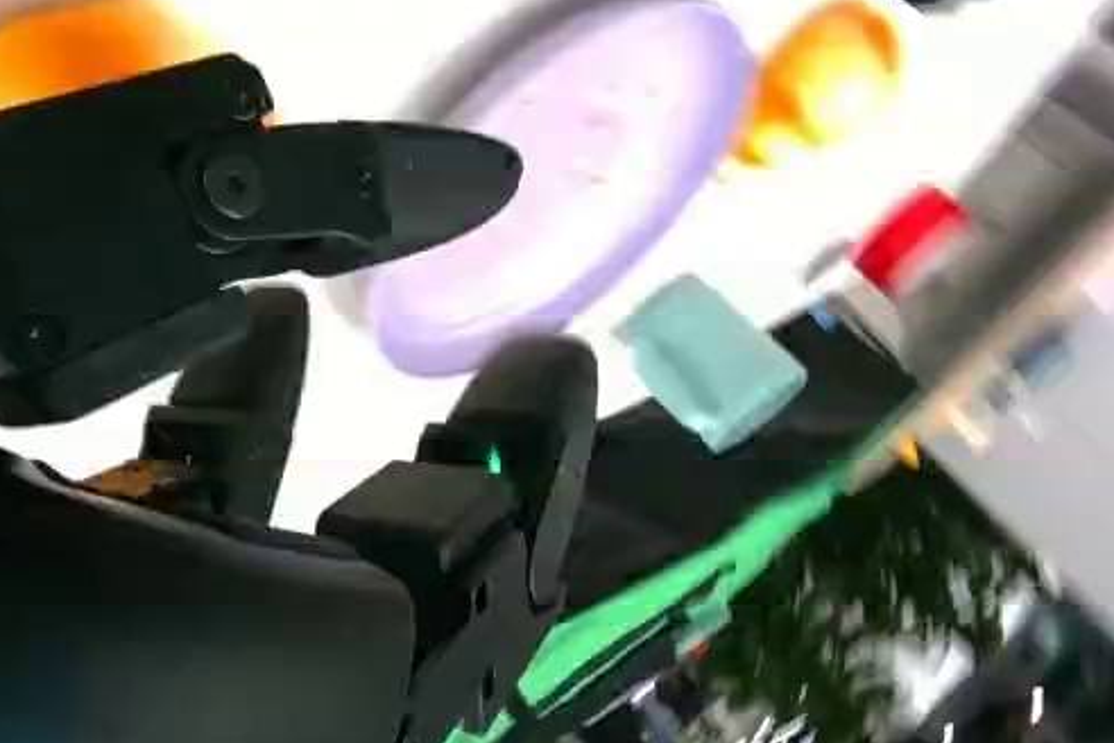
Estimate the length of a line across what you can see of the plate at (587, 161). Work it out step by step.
Actual span ≈ 19.1 cm
Edges: (380, 350), (721, 9)
Span in the image = sqrt((721 - 380)^2 + (350 - 9)^2) = 482 px
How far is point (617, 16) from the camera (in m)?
0.305
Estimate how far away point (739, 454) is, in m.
1.053
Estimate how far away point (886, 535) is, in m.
3.595
